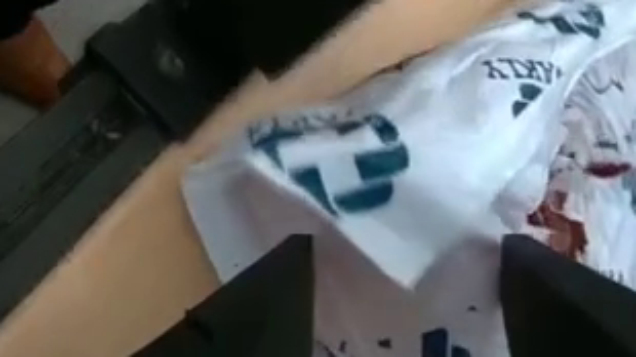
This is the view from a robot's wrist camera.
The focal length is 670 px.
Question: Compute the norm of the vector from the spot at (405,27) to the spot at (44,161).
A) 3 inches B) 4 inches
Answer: B

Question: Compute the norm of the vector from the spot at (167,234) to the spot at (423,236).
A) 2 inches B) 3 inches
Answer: A

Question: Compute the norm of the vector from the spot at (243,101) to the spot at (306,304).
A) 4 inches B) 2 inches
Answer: B

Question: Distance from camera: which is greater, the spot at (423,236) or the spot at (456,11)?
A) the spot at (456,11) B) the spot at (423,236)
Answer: A

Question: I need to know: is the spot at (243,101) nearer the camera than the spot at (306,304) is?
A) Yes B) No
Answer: B

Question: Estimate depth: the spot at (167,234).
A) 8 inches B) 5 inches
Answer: B

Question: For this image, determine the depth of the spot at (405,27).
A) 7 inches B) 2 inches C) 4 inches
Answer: A

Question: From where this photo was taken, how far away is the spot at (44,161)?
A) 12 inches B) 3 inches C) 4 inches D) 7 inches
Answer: C

